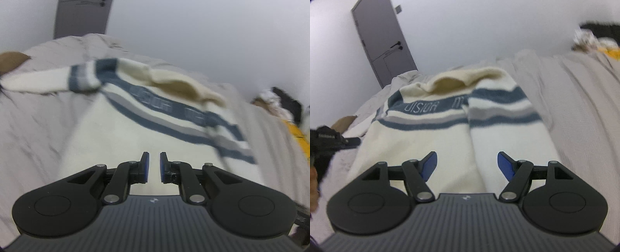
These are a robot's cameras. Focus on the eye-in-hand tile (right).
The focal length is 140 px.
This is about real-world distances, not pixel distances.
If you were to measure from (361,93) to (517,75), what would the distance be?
2.07m

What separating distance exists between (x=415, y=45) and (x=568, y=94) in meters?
1.49

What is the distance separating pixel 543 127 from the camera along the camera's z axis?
0.26 metres

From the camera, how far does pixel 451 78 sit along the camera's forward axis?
1.559ft

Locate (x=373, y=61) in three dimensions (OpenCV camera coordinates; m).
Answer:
(-1.388, -0.910, 1.673)

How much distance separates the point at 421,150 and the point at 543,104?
1.007 ft

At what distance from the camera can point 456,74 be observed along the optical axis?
472mm

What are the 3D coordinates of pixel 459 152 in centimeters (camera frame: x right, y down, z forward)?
(-1.6, 5.6, 27.2)

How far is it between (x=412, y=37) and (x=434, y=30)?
288 millimetres

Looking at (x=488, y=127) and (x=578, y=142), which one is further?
(x=488, y=127)

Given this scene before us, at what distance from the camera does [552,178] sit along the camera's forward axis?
2.61 inches

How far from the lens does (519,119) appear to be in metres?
0.29

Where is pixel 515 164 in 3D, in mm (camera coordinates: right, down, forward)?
(34, 29, 97)

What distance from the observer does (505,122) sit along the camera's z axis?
0.978 ft

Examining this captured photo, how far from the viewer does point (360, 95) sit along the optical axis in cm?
162.7

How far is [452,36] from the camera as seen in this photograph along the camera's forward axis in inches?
44.67

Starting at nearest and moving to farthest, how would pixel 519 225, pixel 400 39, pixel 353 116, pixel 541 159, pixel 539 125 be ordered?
pixel 519 225 → pixel 541 159 → pixel 539 125 → pixel 353 116 → pixel 400 39

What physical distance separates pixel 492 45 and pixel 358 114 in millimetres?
1167

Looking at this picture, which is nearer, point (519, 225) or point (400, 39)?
point (519, 225)

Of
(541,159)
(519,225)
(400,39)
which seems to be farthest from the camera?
(400,39)

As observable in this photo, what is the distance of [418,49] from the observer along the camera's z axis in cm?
132.8

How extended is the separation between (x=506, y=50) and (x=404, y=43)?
1108mm

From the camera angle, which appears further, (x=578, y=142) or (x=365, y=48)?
(x=365, y=48)
